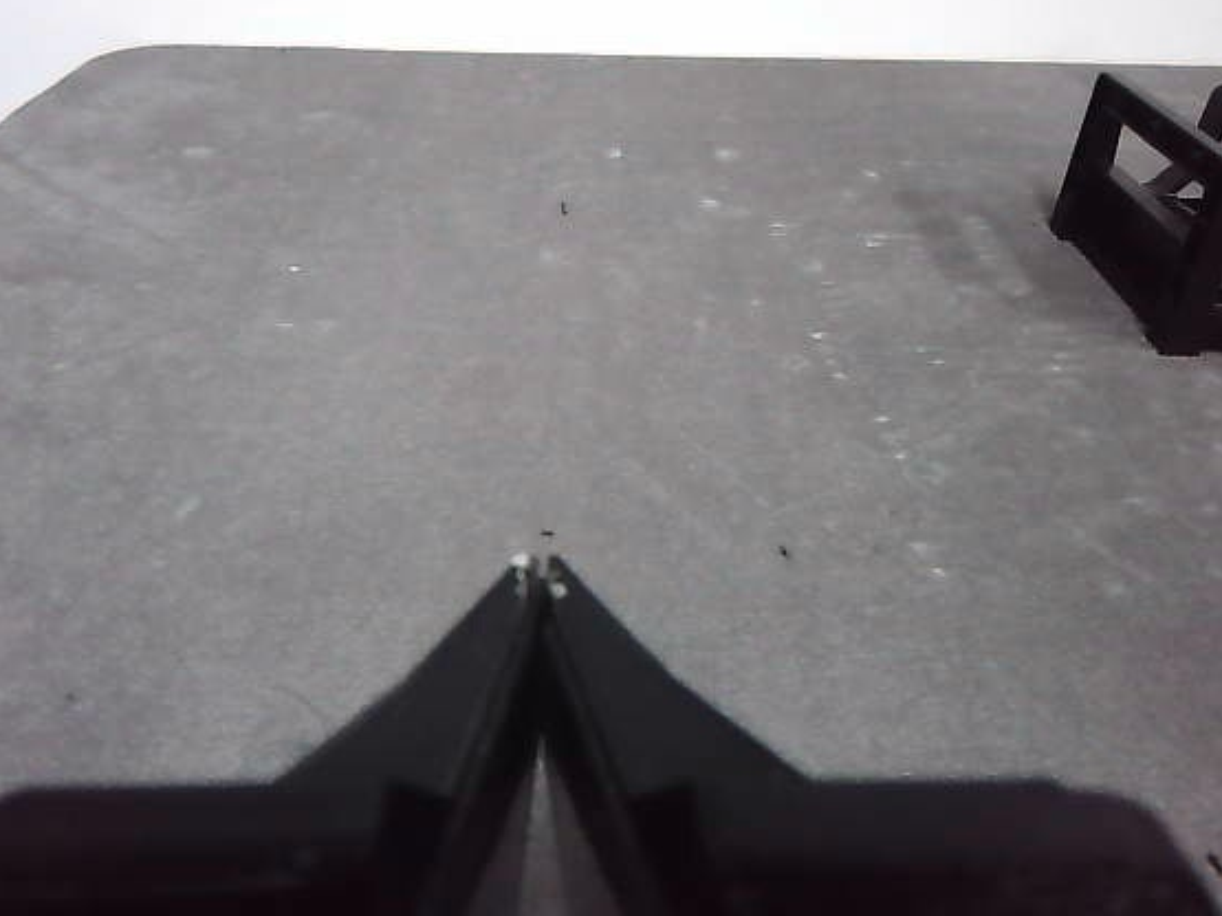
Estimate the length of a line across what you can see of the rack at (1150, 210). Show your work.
Physical size ≈ 9.9 cm
Edges: (1136, 89), (1136, 313)
Size in the image = 313 - 89 = 224 px
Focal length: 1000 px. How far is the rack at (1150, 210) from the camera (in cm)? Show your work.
Distance = focal length × physical size / size in the image = 1000 × 9.9 / 224 = 44.2 cm
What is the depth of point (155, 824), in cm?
5.5
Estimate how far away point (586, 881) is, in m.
0.095
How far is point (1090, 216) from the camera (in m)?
0.477
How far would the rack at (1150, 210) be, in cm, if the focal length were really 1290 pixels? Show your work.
Distance = focal length × physical size / size in the image = 1290 × 9.9 / 224 = 57.0 cm
